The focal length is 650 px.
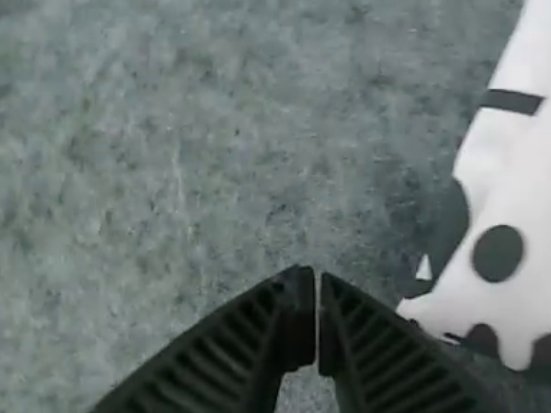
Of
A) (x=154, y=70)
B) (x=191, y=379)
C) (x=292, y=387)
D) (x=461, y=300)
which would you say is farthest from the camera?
(x=154, y=70)

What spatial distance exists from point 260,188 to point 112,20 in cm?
7.3

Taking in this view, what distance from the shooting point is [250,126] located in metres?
0.196

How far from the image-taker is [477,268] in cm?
12.0

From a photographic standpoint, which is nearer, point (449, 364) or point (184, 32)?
point (449, 364)

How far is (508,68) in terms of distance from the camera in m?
0.137

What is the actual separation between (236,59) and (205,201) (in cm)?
4.6

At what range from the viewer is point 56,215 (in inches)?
7.75

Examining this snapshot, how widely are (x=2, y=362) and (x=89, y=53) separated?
93 millimetres

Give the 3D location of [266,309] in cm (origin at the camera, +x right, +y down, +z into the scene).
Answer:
(-0.2, 1.9, 12.1)

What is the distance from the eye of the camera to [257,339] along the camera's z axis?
11.1 cm

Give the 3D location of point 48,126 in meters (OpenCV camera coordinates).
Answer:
(-0.067, -0.024, 0.204)

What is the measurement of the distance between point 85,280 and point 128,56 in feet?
0.227

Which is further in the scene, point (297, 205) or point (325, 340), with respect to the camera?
point (297, 205)

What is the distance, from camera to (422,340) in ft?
0.351

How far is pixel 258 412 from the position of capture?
10.3 centimetres

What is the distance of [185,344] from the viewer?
0.352 feet

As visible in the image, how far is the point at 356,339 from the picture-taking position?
109mm

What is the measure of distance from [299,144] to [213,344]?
96 millimetres

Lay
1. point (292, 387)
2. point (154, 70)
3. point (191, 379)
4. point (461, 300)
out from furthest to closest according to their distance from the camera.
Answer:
point (154, 70)
point (292, 387)
point (461, 300)
point (191, 379)

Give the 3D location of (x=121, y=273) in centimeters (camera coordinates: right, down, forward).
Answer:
(-4.3, 1.9, 19.0)

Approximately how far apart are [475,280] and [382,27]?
4.13 inches

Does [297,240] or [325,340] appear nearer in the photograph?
[325,340]
